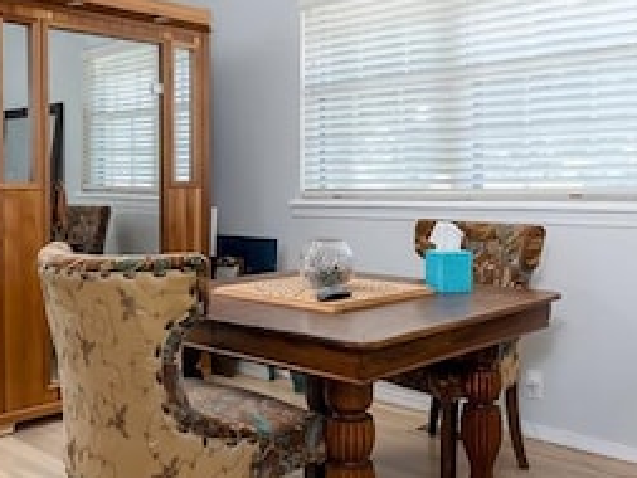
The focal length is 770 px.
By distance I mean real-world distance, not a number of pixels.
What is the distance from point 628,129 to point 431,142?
92 centimetres

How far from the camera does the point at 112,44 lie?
3.73 metres

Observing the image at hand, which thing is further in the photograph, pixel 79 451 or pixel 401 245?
pixel 401 245

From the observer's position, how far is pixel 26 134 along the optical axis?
11.3ft

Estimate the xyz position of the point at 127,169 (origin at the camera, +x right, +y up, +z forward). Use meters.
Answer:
(-0.96, 0.34, 3.84)

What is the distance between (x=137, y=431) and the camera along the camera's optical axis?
67.6 inches

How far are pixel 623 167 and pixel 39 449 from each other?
106 inches

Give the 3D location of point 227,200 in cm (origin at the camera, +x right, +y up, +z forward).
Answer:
(-57, 23, 474)

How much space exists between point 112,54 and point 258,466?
249 centimetres

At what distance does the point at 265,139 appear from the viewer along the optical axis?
14.8 ft

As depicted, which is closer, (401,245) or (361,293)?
(361,293)

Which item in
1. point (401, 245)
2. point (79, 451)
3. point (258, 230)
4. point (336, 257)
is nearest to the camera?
point (79, 451)

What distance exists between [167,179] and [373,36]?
50.5 inches

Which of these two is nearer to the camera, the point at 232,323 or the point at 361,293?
the point at 232,323

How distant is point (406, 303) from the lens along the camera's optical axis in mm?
2416

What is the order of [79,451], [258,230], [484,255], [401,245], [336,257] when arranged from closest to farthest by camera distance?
[79,451], [336,257], [484,255], [401,245], [258,230]

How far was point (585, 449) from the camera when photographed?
3.26m

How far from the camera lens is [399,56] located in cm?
390

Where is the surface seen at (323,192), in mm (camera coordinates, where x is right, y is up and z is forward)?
(20, 249, 4248)

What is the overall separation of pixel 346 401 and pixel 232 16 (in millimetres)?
3272

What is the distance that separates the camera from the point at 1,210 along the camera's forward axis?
3334mm

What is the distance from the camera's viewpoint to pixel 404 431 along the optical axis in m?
3.49

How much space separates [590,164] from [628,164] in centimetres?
15
